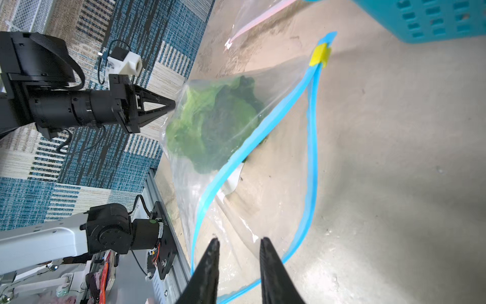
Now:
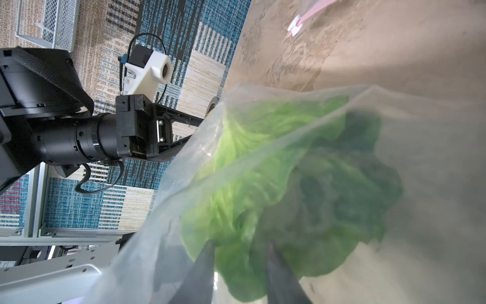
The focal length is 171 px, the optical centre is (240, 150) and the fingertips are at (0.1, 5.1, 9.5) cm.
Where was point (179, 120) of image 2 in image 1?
[150, 99]
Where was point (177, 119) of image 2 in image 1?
[148, 98]
